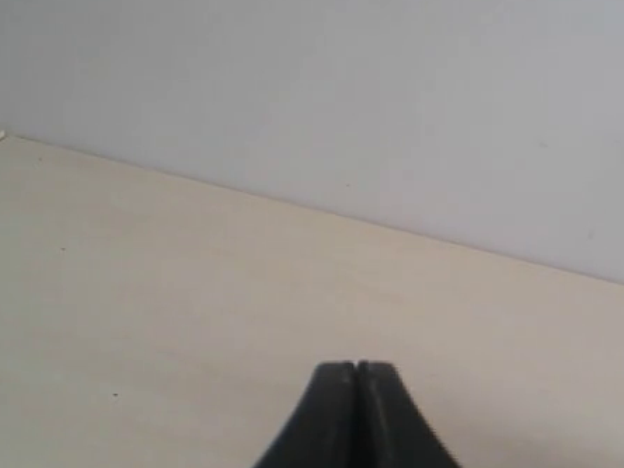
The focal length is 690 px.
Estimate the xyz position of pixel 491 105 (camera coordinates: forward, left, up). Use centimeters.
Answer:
(64.8, -17.1, 12.2)

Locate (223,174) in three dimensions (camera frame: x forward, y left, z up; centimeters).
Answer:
(73.0, 9.2, 6.3)

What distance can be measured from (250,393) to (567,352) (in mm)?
274

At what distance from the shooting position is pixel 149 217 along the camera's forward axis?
0.643 metres

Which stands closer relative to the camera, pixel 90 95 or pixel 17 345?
pixel 17 345

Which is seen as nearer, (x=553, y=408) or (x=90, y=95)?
(x=553, y=408)

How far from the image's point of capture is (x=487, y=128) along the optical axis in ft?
2.162

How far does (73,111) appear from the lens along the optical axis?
0.728 m

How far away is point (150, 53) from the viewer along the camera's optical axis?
0.684 metres

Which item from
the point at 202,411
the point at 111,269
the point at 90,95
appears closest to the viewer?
the point at 202,411

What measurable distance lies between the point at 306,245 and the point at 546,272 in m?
0.248

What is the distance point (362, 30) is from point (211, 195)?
0.223 m

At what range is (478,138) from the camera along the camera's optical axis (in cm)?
66.5

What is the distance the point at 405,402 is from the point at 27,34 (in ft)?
2.296

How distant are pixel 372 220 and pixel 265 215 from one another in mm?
115

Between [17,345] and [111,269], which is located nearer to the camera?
[17,345]

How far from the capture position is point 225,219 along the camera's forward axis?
0.668 meters

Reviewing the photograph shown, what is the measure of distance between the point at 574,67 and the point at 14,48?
54.1 centimetres

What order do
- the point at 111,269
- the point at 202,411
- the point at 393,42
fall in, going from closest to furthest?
1. the point at 202,411
2. the point at 111,269
3. the point at 393,42

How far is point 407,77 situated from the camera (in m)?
0.650

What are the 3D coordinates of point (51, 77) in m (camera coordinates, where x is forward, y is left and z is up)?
(0.715, 0.261, 0.157)

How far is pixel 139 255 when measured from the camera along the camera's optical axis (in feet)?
1.911

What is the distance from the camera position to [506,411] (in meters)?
0.484
